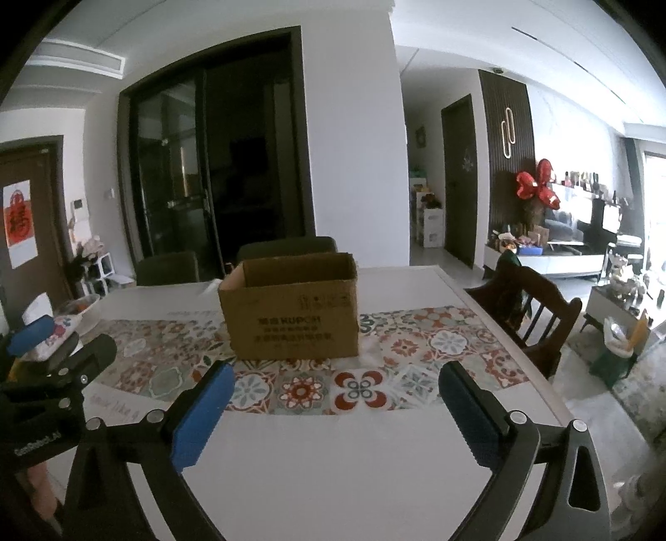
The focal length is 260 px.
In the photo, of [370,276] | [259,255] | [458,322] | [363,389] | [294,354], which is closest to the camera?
[363,389]

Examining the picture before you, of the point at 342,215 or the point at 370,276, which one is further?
the point at 342,215

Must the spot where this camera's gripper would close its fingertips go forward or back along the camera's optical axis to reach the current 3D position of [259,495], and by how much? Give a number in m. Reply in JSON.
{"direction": "forward", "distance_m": 0.082}

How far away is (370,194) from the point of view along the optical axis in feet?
4.89

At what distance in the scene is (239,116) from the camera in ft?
4.61

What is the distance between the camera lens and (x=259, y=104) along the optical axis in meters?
1.39

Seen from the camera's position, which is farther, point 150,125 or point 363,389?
point 150,125

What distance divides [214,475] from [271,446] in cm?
8.9

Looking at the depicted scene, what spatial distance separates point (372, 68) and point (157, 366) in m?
1.79

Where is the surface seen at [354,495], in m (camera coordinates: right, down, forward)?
(0.019, 0.230, 0.214)

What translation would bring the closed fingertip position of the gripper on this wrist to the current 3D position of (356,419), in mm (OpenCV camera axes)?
(26, 146, 191)

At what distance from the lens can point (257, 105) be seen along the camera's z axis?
1.39 metres

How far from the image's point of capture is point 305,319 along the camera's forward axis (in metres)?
0.41

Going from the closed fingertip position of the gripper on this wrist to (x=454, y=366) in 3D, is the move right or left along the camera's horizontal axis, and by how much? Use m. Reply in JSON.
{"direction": "right", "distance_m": 0.048}

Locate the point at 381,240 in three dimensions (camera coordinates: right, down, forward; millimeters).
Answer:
(285, -294, 1605)

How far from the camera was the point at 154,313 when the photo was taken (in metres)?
0.66

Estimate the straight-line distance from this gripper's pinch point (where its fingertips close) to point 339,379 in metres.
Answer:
0.29

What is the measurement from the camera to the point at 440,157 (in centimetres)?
317.6

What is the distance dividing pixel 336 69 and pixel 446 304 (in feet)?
4.95

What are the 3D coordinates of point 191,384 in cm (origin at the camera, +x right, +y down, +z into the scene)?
(-26.3, 17.7, 38.7)

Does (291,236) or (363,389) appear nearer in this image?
(363,389)

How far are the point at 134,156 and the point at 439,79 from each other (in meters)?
3.34

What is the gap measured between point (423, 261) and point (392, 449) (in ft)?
10.14

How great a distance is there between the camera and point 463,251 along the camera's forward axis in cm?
298.7

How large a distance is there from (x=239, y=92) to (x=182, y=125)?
48.0 centimetres

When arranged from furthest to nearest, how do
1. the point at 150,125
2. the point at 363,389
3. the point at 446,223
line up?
1. the point at 446,223
2. the point at 150,125
3. the point at 363,389

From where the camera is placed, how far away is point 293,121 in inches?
54.29
